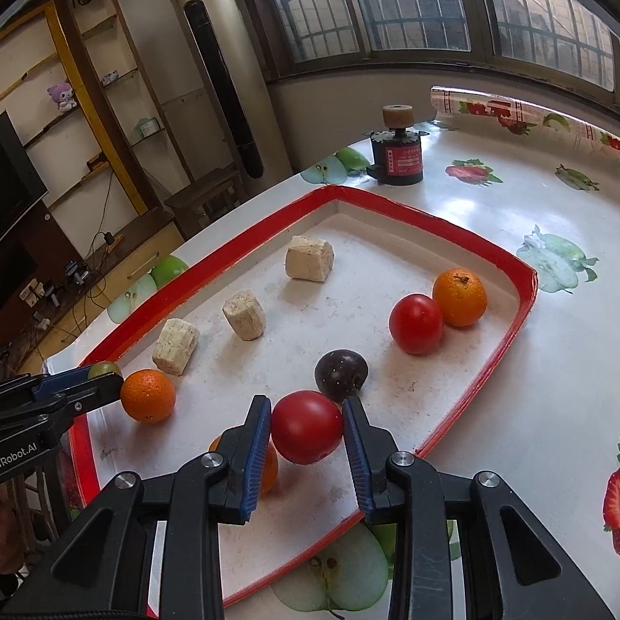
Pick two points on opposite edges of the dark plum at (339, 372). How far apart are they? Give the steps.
True span ≈ 2.6 cm
Endpoints: (320, 358), (361, 389)
Span in pixels = √((361 − 320)² + (389 − 358)²) = 51 px
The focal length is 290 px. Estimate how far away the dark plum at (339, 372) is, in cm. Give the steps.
Depth = focal length × true span ÷ span in pixels = 290 × 2.6 ÷ 51 = 14.8 cm
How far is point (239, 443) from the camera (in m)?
0.090
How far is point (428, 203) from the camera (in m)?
0.258
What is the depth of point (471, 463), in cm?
11.7
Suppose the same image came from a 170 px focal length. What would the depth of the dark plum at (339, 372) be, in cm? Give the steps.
Depth = focal length × true span ÷ span in pixels = 170 × 2.6 ÷ 51 = 8.7 cm
